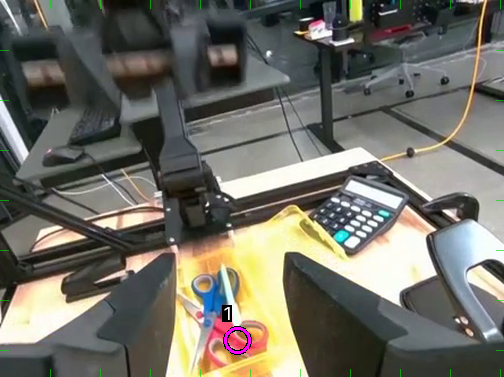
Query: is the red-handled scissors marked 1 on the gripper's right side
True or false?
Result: True
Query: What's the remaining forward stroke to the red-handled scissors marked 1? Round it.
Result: Roughly 11 inches
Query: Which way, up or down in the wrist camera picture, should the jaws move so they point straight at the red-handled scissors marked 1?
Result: Down
